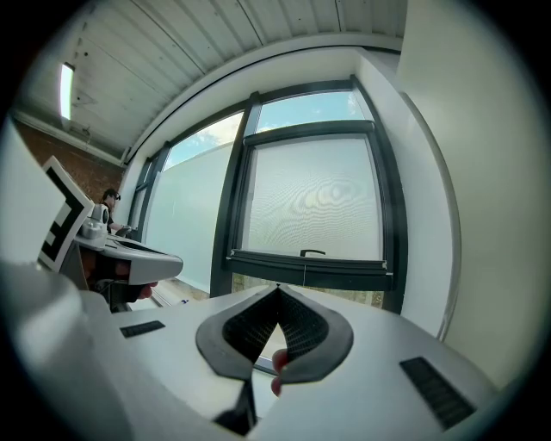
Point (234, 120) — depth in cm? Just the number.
109.1
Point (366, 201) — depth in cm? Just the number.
59.6
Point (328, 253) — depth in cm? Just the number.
60.8
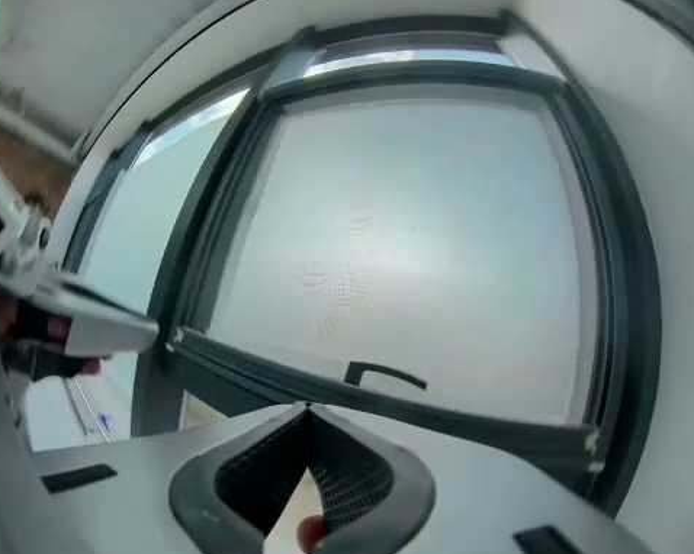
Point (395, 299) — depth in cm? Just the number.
38.0
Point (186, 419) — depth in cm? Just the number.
42.2
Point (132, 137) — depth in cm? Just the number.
121.3
